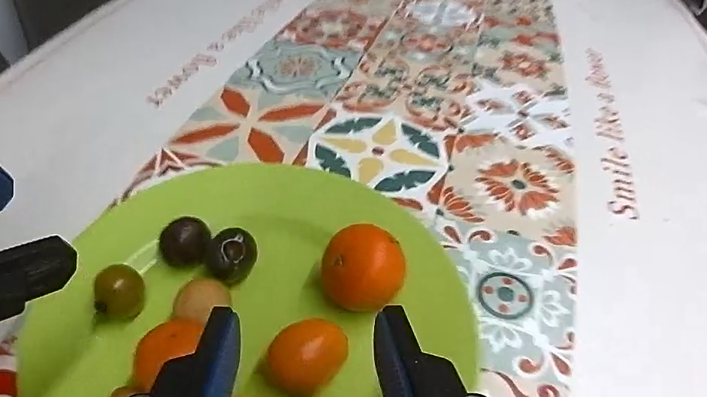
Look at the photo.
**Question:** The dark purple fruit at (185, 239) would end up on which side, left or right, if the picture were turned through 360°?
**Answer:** Left.

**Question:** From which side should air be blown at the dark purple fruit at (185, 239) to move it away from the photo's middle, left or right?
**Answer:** Right.

